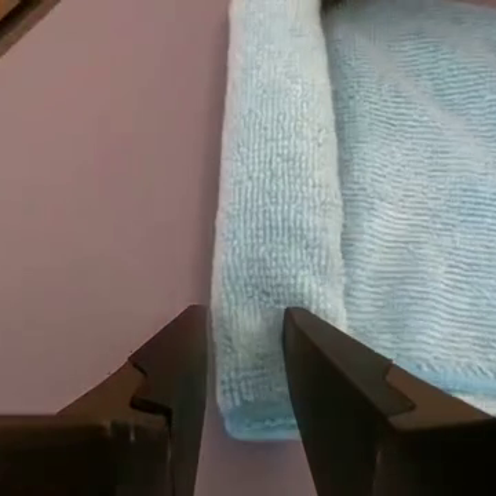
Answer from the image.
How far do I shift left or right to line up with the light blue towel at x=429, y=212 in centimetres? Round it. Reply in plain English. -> Just about 6 cm right.
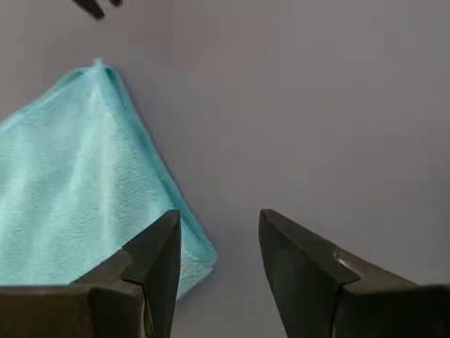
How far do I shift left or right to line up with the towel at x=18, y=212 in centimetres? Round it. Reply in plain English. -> Just about 11 cm left.
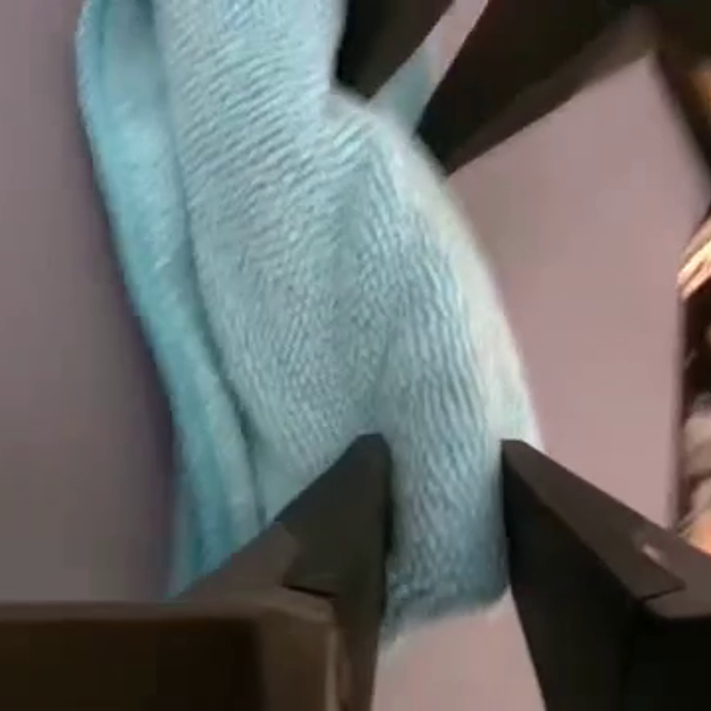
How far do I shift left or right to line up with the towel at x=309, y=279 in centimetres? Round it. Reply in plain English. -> Just about 2 cm left.
